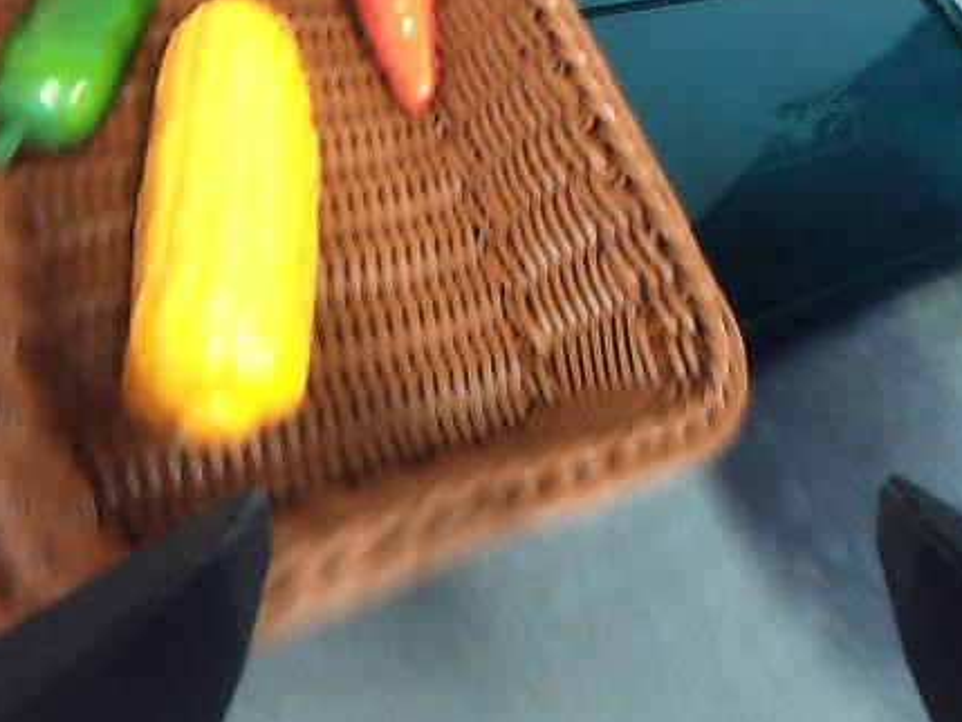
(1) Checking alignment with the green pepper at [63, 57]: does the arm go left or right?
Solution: left
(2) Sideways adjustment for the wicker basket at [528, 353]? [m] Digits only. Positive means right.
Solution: -0.017
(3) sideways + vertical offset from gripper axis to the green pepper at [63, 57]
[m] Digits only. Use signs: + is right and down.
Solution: -0.141, -0.027
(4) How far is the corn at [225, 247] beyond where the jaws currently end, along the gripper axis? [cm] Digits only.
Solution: 13.5
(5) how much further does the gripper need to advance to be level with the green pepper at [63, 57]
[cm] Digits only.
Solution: 17.6
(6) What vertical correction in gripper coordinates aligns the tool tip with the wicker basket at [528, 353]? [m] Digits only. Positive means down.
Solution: 0.068
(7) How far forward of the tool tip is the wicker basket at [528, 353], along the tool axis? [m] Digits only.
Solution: 0.188
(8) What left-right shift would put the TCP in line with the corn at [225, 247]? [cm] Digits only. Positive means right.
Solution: -8.9
